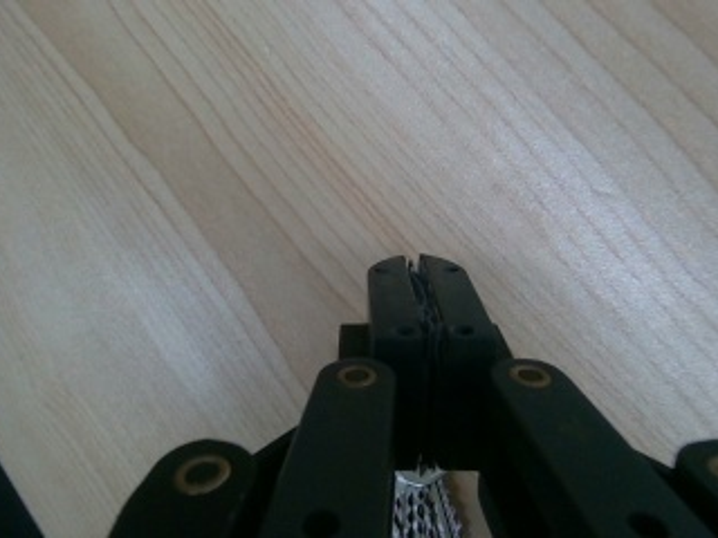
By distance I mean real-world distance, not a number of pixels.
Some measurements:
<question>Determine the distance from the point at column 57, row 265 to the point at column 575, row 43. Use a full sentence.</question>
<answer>The distance of the point at column 57, row 265 from the point at column 575, row 43 is about 15.2 cm.</answer>
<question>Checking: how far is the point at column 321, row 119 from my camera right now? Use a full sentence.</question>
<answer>Relative to the camera, the point at column 321, row 119 sits at a depth of 12.8 cm.</answer>
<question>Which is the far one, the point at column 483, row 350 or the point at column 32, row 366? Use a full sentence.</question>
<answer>In this photo, of the point at column 483, row 350 and the point at column 32, row 366, the more distant one is the point at column 32, row 366.</answer>
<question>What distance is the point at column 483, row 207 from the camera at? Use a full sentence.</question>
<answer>The camera sees the point at column 483, row 207 at a depth of 11.8 cm.</answer>
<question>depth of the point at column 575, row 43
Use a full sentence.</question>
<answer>The point at column 575, row 43 lies at roughly 11.5 cm from the camera.</answer>
